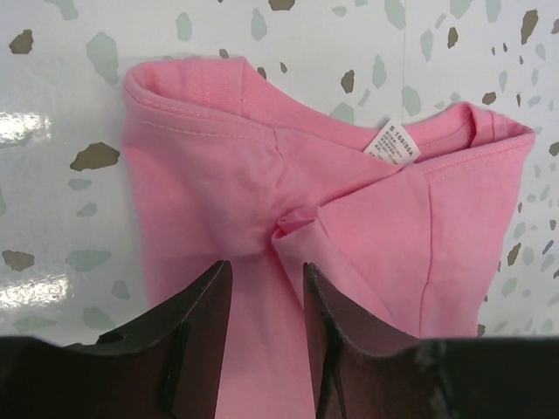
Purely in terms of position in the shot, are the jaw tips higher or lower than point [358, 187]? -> lower
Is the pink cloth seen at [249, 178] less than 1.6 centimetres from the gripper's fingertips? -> no
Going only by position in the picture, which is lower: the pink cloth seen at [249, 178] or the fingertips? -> the fingertips
